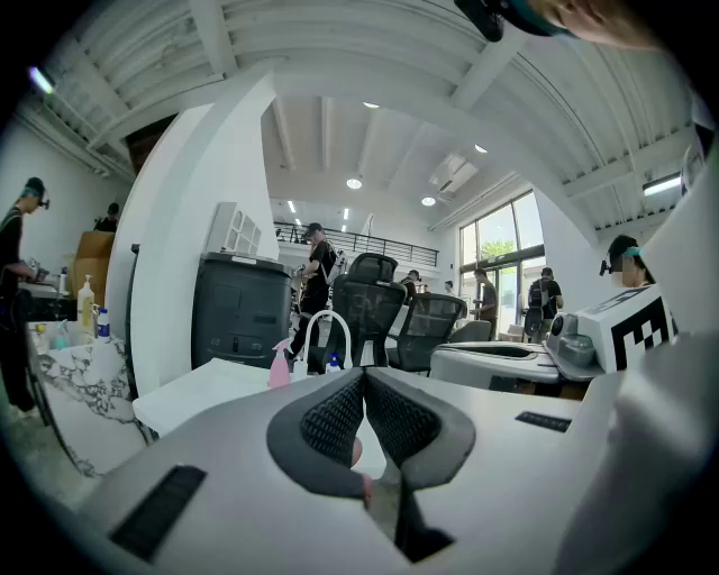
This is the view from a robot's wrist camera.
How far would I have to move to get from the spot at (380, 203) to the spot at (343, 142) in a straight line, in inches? about 109.5 inches
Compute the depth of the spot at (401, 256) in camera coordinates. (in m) about 6.760 meters
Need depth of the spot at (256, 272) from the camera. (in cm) about 84.1 centimeters
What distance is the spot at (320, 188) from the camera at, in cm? about 577.3 centimeters
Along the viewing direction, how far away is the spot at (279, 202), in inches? about 231.7 inches
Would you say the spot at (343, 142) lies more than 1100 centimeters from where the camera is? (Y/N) N
